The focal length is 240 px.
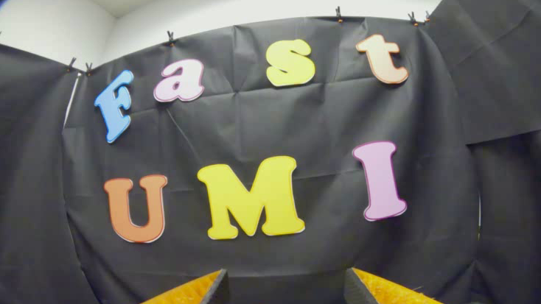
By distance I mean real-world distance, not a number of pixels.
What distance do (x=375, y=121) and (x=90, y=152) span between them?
4.074 feet

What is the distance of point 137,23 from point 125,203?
1233 mm

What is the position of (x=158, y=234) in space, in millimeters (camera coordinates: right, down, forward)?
(-450, 359, 804)

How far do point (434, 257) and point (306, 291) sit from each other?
52.5 cm

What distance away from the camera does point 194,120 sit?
0.88 metres

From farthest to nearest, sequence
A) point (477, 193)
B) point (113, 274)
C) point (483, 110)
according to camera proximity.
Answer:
point (113, 274) → point (477, 193) → point (483, 110)

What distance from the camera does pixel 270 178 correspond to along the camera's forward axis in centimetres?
81.9

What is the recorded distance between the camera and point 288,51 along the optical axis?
887 mm

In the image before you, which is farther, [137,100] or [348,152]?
[137,100]

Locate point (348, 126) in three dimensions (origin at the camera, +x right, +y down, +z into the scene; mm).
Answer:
(274, -105, 812)

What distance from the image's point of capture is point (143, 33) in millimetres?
1047

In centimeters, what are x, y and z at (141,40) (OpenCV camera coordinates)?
(-73.4, -73.0, 103.3)

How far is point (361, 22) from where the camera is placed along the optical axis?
2.854ft

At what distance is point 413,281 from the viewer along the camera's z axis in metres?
0.67

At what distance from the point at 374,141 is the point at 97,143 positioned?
119.1 cm

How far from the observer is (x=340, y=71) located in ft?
2.79

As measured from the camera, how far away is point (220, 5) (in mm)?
1000

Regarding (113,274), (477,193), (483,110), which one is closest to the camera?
(483,110)

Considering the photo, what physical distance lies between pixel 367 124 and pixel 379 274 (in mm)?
653

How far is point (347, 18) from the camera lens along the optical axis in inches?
34.67

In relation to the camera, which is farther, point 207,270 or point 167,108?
point 167,108

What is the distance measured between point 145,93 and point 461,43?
52.73 inches

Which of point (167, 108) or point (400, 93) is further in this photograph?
point (167, 108)
